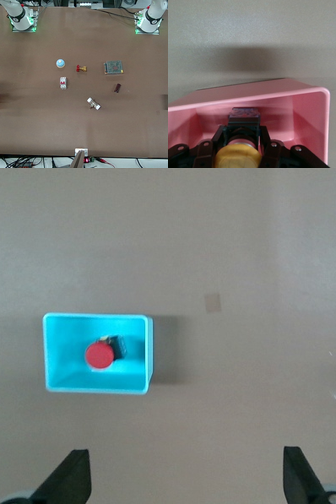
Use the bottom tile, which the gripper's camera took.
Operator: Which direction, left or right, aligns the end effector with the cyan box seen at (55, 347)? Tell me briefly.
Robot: Left.
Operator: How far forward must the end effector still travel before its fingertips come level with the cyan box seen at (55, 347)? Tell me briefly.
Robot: Roughly 0.31 m ahead of the tips.
